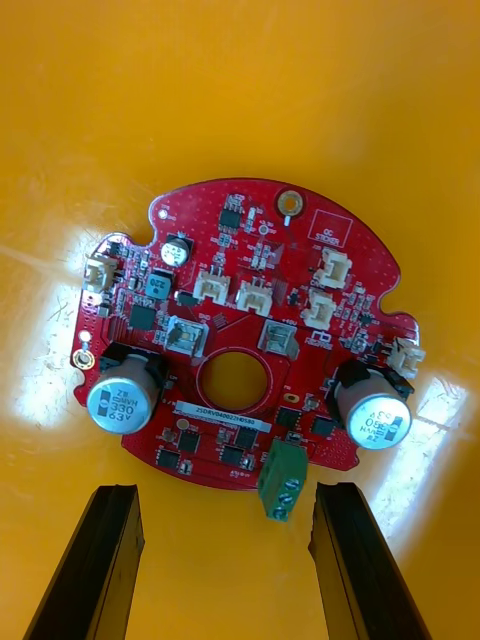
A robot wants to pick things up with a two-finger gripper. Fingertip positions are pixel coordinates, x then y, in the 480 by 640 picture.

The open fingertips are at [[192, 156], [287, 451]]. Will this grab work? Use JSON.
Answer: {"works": false, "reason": "finger_hits_object"}

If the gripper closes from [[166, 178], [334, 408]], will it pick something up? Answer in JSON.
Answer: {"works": false, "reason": "finger_hits_object"}

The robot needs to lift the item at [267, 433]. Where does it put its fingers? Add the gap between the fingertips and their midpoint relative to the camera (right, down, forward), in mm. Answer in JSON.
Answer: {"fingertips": [[213, 456], [276, 151]], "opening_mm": 87, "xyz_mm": [4, 1, 108]}

